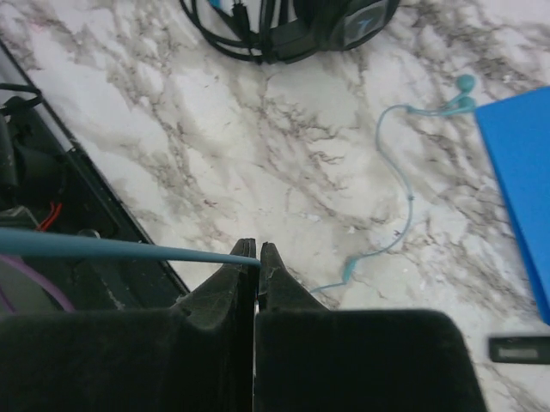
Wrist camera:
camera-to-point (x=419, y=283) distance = 34cm.
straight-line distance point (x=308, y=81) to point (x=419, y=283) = 24cm.
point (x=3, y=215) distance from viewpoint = 38cm.
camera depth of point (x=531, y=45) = 34cm.
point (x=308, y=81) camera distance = 36cm.
